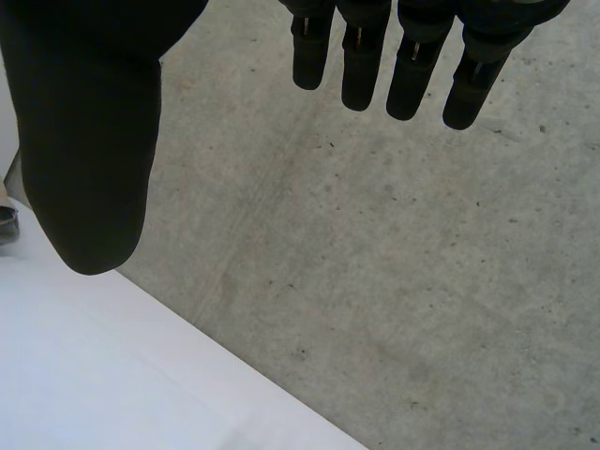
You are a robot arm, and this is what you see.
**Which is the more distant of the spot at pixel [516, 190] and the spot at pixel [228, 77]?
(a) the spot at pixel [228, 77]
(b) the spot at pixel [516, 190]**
a

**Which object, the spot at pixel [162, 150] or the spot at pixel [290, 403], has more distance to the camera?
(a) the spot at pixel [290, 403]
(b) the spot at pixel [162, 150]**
b

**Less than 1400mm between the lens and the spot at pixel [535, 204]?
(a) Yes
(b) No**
a

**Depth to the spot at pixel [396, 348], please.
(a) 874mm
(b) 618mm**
b

